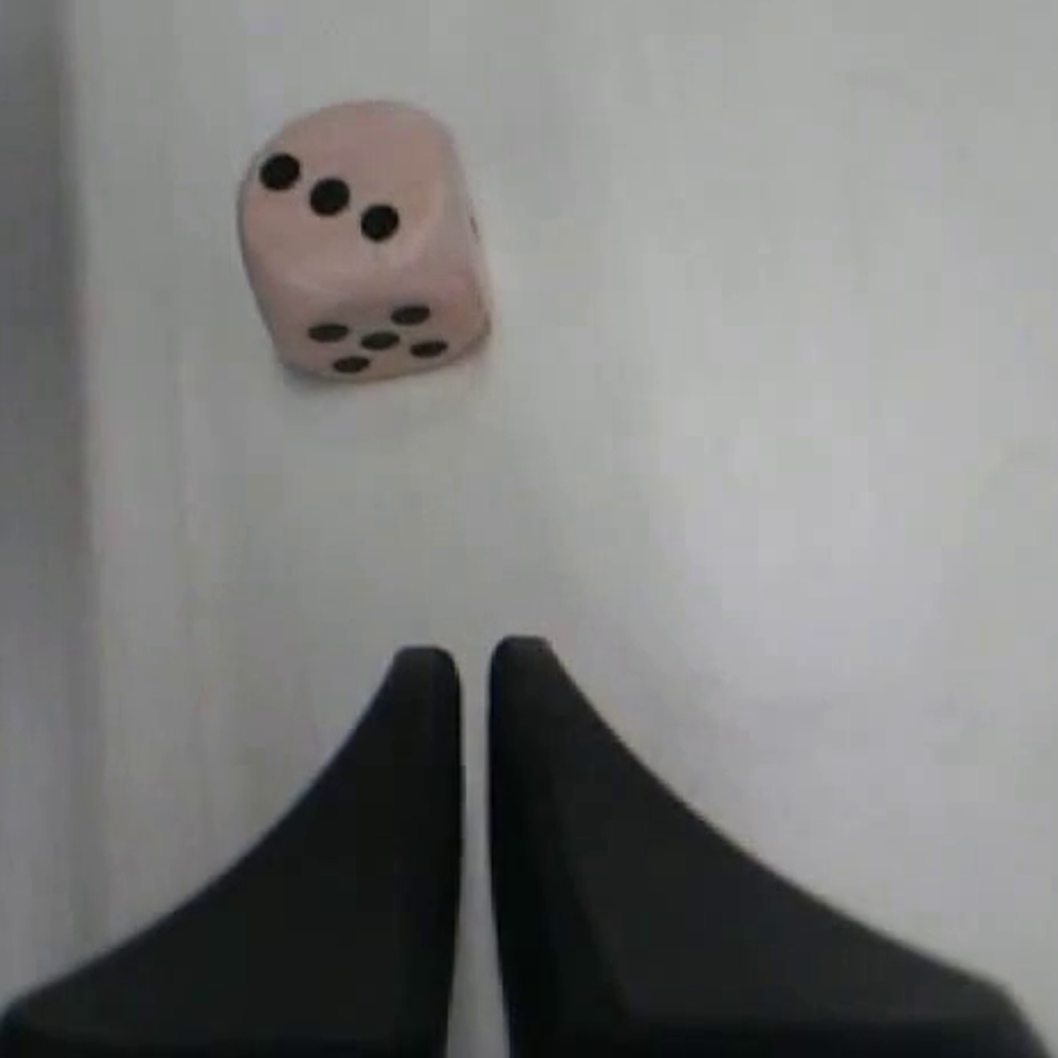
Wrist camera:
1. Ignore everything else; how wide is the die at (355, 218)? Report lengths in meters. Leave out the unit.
0.030
